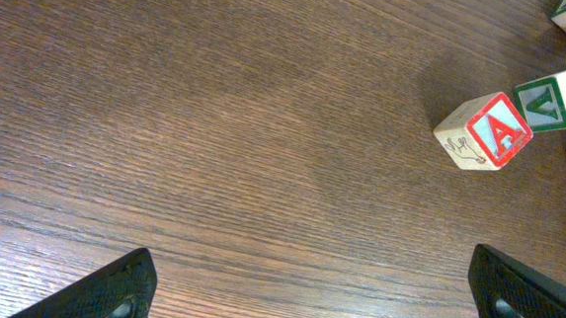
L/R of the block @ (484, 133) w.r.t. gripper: Right
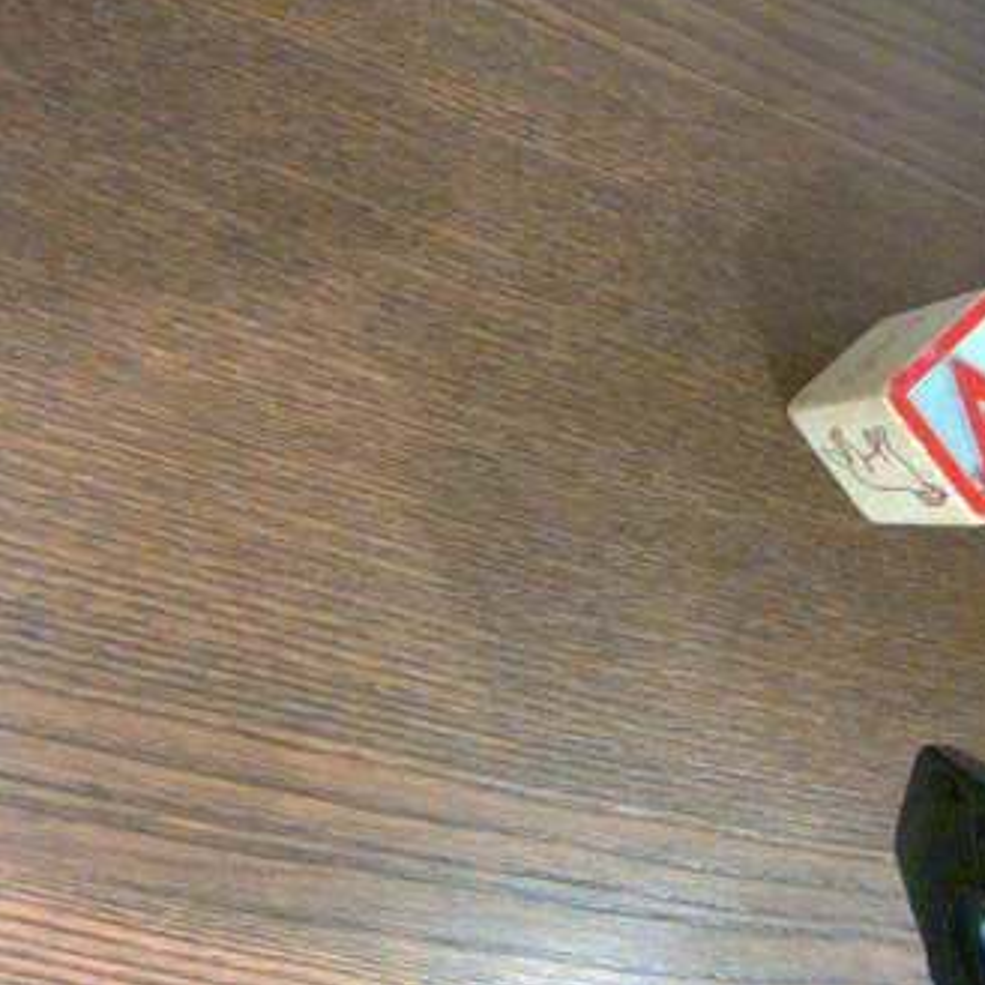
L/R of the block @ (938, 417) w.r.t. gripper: Right
